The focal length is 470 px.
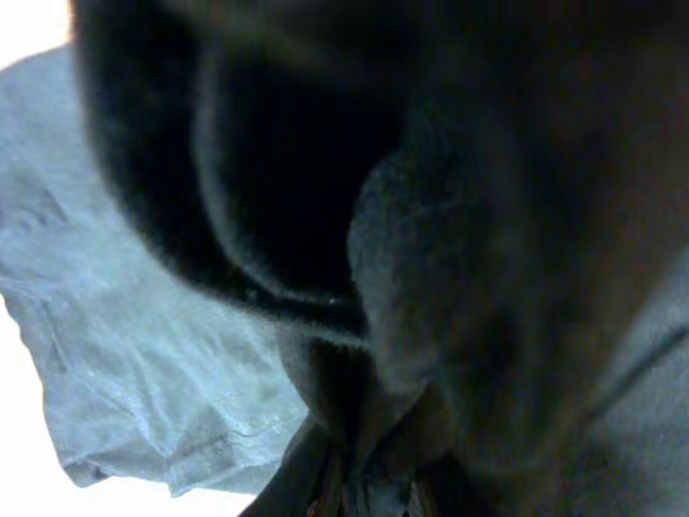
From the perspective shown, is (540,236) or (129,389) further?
(129,389)

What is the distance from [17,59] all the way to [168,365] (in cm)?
15.8

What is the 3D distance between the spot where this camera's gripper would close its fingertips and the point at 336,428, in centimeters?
1.8

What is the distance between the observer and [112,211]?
22.0 centimetres

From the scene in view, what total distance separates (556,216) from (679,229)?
0.034 m

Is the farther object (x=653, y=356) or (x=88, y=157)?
(x=88, y=157)

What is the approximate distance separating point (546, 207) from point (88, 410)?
278mm

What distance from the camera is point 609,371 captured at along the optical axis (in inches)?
6.07

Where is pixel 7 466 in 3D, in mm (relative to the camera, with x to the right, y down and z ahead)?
(-287, 177, 413)

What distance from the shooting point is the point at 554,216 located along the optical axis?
13.7 cm

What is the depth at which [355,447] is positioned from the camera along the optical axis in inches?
3.14

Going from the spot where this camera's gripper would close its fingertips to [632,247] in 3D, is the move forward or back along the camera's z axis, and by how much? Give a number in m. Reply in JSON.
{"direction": "forward", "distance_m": 0.038}

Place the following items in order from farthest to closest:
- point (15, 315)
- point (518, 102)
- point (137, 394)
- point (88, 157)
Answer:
1. point (15, 315)
2. point (137, 394)
3. point (88, 157)
4. point (518, 102)

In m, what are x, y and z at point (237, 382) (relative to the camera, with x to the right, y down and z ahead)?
(-0.049, 0.058, 0.220)

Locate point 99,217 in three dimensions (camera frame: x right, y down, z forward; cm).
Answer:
(-11.4, -1.9, 22.3)

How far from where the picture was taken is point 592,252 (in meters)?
0.137

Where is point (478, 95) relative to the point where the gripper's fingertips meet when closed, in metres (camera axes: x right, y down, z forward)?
(0.034, -0.083, 0.041)

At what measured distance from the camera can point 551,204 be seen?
0.446 feet

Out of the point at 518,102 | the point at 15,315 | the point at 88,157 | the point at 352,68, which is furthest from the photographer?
the point at 15,315

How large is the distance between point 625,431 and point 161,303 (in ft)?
0.683

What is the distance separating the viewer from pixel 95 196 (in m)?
0.220

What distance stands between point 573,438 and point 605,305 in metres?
0.057

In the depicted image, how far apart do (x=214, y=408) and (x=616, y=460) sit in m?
0.182

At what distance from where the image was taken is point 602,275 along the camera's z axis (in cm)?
14.0

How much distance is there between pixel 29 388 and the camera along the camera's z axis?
1.116ft

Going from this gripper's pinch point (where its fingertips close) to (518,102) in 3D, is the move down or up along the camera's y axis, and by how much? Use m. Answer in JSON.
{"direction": "up", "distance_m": 0.079}

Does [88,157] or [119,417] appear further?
[119,417]
